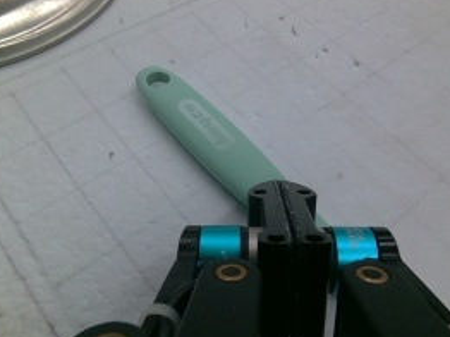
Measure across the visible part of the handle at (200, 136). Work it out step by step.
Actual size ≈ 1.7 cm
Endpoints: (187, 150), (222, 115)
Apparent size = sqrt((222 - 187)^2 + (150 - 115)^2) = 49 px
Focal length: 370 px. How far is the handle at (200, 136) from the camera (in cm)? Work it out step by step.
Distance = focal length * actual size / apparent size = 370 * 1.7 / 49 = 12.8 cm
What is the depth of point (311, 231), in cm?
7.8
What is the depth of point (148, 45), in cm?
14.6
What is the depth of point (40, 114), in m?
0.126
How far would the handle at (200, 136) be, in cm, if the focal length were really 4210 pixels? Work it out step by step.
Distance = focal length * actual size / apparent size = 4210 * 1.7 / 49 = 146.1 cm
